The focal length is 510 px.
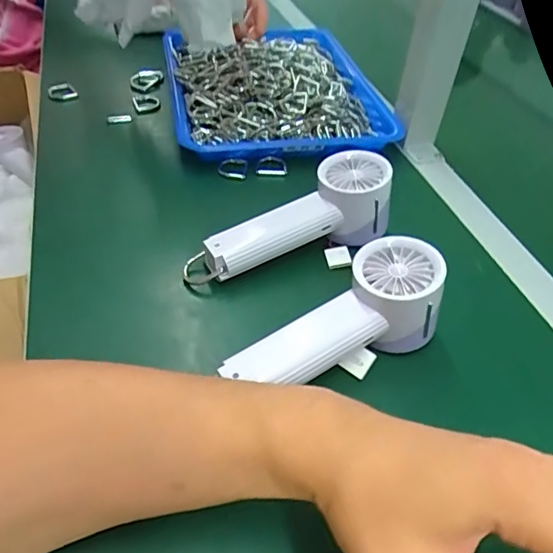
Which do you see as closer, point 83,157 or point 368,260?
point 368,260

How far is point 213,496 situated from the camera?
241mm

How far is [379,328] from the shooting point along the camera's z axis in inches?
13.51

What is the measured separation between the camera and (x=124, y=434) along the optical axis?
24.8 cm

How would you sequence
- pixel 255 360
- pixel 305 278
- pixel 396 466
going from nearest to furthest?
pixel 396 466
pixel 255 360
pixel 305 278

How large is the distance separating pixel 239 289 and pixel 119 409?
0.181 m

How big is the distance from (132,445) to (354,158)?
11.97 inches

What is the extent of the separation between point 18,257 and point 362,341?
0.425 m

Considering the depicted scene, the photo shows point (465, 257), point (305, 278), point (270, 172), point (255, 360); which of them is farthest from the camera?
point (270, 172)

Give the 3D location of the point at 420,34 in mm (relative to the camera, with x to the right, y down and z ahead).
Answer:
(138, -232, 486)

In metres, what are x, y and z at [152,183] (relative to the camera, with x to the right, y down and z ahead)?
(-0.145, -0.109, 0.594)

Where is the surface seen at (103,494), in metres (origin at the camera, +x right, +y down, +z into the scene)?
(-0.082, 0.103, 0.240)

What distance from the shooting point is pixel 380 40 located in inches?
56.67

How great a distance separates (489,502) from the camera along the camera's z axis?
184mm

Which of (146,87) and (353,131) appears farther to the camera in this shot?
(146,87)

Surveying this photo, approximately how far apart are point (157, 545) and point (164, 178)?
41.7cm

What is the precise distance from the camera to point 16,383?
0.850ft

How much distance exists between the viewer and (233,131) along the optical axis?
54.0 centimetres

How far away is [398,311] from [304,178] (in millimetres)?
238

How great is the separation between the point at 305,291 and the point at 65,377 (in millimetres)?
212

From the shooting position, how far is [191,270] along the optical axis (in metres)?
0.425

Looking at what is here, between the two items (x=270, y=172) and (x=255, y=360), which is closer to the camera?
(x=255, y=360)

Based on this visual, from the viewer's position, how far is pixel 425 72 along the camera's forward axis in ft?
1.686
